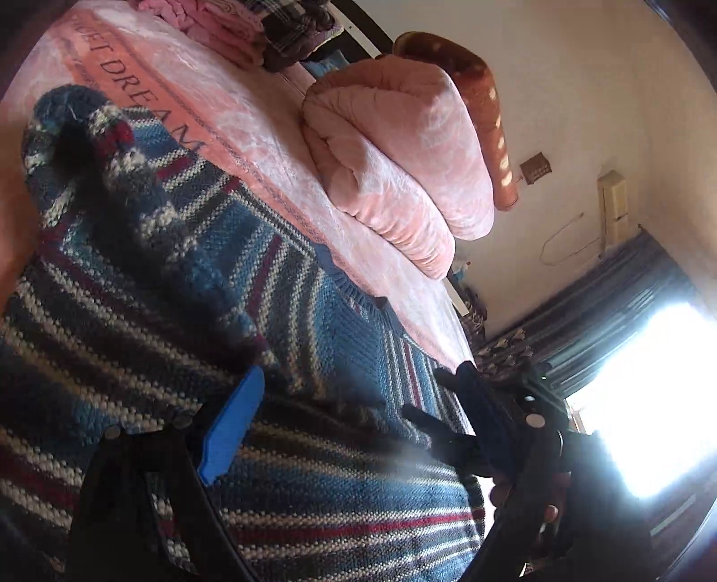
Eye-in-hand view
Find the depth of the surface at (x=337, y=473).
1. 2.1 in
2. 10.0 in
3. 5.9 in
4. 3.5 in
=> 3
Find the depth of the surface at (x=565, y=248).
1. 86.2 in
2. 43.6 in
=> 1
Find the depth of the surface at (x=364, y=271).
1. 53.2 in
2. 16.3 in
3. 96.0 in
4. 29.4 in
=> 2
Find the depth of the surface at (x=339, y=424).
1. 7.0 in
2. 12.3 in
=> 1
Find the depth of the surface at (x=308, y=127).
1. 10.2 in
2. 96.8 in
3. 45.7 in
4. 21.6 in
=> 4
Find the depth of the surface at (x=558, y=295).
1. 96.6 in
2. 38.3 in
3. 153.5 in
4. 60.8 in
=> 1
